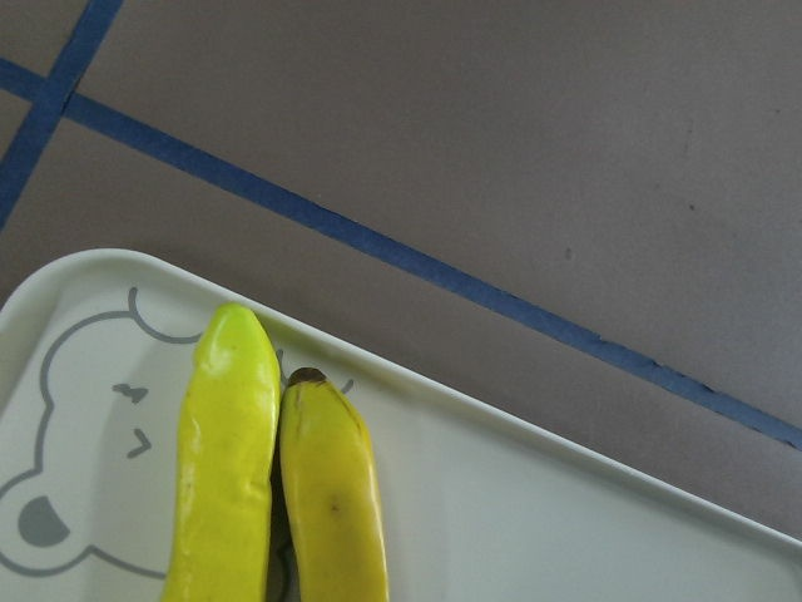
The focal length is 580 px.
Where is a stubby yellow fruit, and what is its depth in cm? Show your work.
Location: (229, 410)
Endpoints: (178, 450), (270, 459)
Size in the image = sqrt((270 - 178)**2 + (459 - 450)**2) = 92 px
Actual size ~ 2.8 cm
Distance = focal length * actual size / size in the image = 580 * 2.8 / 92 = 17.7 cm
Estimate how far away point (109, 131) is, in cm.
20.7
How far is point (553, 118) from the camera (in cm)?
25.8
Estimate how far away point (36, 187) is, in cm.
19.8
